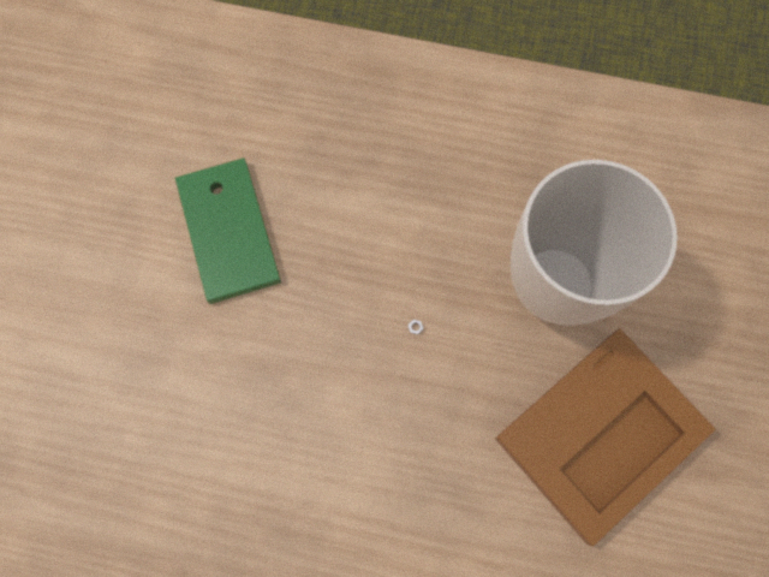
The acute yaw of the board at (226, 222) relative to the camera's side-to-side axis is 73°.
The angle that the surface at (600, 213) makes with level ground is 83°.
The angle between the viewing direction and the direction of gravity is 15°.
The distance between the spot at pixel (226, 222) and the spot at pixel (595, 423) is 31 cm.
